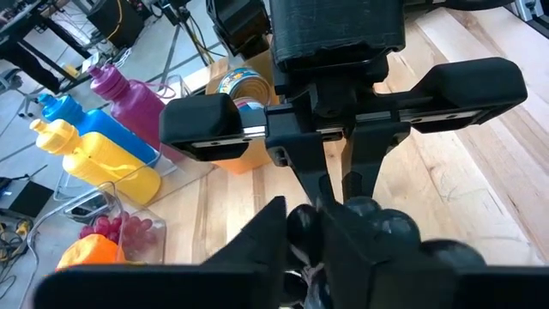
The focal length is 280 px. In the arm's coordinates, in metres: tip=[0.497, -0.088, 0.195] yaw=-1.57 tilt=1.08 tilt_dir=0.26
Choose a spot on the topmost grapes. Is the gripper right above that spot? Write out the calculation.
Topmost grapes: at (305, 227)
Going straight down, the gripper lands at: (302, 205)
Error right in the image ≈ 0.002 m
Error up in the image ≈ -0.011 m
Image right, in the arm's axes = (cos(yaw), sin(yaw)) = (cos(-1.57), sin(-1.57)) = (0.001, -1.000)
Image up, in the arm's axes = (-sin(yaw), cos(yaw)) = (1.000, 0.001)
Move = error right · image right + error up · image up = 0.002 · (0.001, -1.000) + (-0.011) · (1.000, 0.001) = (-0.011, -0.002) m
New position = tip + move = (0.497, -0.088) + (-0.011, -0.002) = (0.486, -0.090) m
Length of the move = √((-0.011)² + (-0.002)²) = 0.011 m
Lined up (within 0.02 m)? 0.011 < 0.02, so yes
